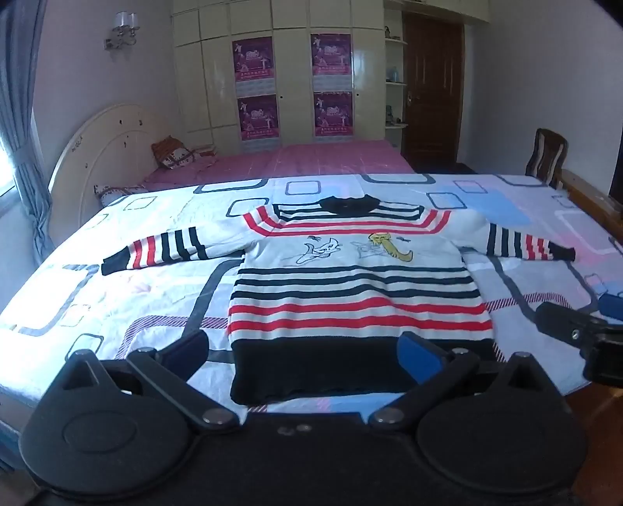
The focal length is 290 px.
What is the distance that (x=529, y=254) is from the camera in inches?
20.11

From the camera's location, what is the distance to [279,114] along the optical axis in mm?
2604

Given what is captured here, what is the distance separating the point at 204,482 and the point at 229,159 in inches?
96.89

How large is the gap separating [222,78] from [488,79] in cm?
297.0

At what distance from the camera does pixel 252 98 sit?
2.488 metres

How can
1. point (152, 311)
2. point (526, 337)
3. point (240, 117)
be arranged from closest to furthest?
point (526, 337), point (152, 311), point (240, 117)

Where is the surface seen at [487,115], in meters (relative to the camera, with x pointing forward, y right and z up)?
(2.594, 2.138, 1.768)

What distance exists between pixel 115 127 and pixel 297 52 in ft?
6.033

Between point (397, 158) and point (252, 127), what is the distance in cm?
155.7

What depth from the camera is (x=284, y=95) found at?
8.187ft

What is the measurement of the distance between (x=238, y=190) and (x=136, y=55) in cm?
188.3

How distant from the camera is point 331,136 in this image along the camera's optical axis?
2771mm

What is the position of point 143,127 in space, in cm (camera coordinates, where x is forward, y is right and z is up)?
(173.0, -122.2, 102.1)

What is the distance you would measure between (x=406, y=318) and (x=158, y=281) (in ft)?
1.479

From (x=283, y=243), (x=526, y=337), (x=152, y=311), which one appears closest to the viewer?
(x=526, y=337)

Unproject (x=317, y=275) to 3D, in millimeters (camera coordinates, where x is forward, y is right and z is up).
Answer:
(504, 18, -19)

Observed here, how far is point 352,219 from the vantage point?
2.204ft

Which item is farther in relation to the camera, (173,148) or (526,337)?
(173,148)

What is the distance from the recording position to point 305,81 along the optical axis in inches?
95.20

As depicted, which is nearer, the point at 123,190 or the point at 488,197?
the point at 488,197

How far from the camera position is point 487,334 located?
1.194 ft

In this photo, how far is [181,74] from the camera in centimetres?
223.0

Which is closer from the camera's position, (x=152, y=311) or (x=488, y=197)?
(x=152, y=311)
